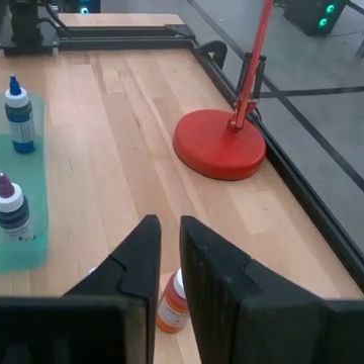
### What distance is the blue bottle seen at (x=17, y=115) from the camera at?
407 millimeters

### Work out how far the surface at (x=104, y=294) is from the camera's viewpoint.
59 millimeters

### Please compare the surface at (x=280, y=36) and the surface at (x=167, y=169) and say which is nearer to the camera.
The surface at (x=167, y=169)

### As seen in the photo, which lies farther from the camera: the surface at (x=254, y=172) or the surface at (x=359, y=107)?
The surface at (x=359, y=107)

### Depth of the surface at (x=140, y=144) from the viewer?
524 millimeters

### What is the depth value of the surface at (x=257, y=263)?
75 millimeters

